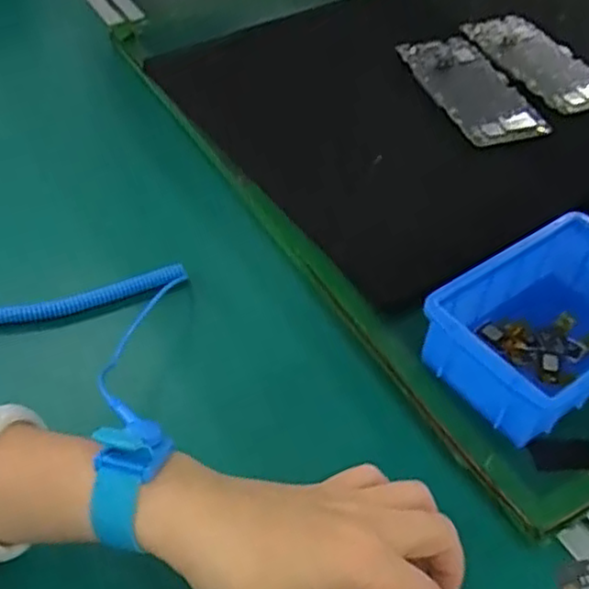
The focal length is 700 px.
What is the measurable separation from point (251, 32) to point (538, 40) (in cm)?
27.7

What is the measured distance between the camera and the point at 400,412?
56.4 centimetres

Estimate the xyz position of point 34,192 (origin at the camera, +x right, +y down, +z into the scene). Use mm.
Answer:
(-404, -156, 1093)

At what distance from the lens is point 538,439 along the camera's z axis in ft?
1.37

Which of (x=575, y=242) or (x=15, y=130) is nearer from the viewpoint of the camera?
(x=575, y=242)

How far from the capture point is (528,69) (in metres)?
0.66

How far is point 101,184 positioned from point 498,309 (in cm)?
60.1

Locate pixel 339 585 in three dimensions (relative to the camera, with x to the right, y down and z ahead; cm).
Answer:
(2.0, 12.9, 30.1)

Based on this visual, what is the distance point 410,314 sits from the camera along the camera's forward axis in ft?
1.55

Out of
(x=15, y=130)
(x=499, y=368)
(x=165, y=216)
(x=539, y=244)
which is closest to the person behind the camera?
(x=499, y=368)

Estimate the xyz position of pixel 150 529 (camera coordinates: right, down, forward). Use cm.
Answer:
(-6.1, 10.0, 28.7)

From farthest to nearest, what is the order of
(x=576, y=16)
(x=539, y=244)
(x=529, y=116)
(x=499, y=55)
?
1. (x=576, y=16)
2. (x=499, y=55)
3. (x=529, y=116)
4. (x=539, y=244)

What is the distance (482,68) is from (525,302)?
26.5 cm

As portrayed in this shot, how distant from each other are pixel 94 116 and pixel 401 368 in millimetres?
594

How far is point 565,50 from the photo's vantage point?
70.0 cm

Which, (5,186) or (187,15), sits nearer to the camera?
(187,15)

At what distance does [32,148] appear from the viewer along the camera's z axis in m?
1.04

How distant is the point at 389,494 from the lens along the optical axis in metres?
0.34

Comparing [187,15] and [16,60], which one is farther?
[16,60]

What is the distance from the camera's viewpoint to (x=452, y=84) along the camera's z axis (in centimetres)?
64.5

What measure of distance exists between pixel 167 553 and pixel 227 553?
0.03 metres

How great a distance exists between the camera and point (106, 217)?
95.0cm

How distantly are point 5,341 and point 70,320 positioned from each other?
0.05 metres
